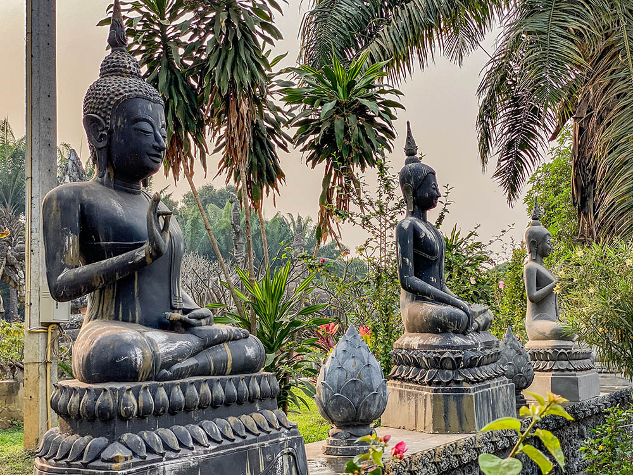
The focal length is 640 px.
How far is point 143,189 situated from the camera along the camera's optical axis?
304cm

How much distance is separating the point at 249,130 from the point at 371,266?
7.40ft

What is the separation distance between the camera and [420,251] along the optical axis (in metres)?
4.70

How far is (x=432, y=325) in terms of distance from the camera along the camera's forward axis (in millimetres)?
4578

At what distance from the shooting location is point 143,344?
2.44 metres

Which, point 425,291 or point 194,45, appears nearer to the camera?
point 425,291

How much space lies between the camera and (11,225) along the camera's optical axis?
2073cm

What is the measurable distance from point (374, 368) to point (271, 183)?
5.19m

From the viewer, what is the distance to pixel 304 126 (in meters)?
8.14

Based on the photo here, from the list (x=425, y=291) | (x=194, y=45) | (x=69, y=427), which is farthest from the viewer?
(x=194, y=45)

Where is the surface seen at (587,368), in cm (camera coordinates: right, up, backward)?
(263, -127, -623)

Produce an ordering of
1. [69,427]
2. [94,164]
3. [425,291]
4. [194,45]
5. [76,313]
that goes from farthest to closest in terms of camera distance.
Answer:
[76,313] > [194,45] > [425,291] > [94,164] > [69,427]

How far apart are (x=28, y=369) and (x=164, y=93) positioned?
343cm

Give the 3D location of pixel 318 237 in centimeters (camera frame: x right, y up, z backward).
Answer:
(3, 0, -824)

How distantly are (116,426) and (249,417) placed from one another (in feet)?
2.06

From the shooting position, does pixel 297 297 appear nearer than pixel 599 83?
Yes

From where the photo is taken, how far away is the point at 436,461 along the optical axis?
149 inches

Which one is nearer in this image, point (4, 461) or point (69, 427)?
point (69, 427)

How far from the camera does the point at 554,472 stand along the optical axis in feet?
17.3

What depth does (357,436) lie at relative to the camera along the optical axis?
11.9 ft

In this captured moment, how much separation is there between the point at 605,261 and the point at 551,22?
3.98m

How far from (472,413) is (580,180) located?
5.92 m

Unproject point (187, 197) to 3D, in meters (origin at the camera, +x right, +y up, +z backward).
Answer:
(-7.38, 2.30, -36.78)
